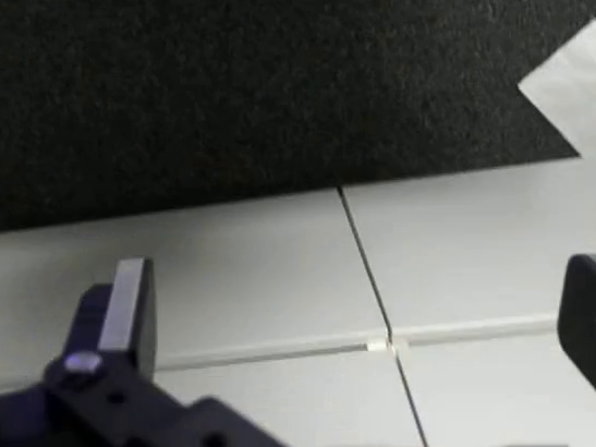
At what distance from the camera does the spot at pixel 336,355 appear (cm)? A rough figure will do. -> Around 65 centimeters.
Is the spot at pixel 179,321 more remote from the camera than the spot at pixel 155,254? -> no
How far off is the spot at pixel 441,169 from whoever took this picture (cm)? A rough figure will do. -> Somewhere near 130 centimeters.
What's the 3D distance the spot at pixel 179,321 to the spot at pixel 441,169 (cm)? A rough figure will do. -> Around 68 centimeters.
